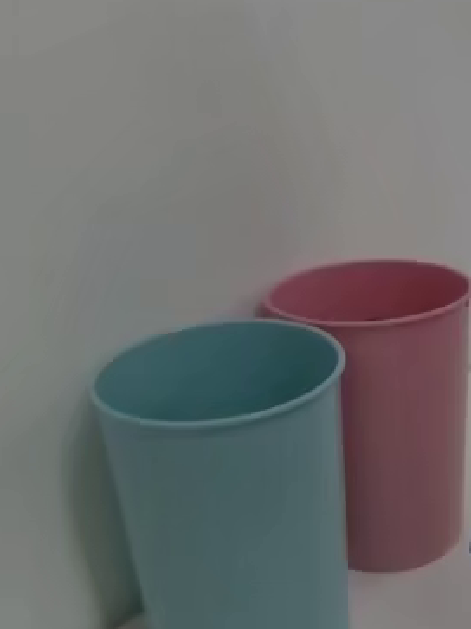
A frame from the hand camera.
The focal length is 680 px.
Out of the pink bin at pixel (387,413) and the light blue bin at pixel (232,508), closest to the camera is the light blue bin.
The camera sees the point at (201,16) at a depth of 50.6cm.
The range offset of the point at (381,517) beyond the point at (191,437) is 16.4cm.
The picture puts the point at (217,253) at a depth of 55.1cm.
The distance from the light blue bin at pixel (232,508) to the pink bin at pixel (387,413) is 16.5cm.
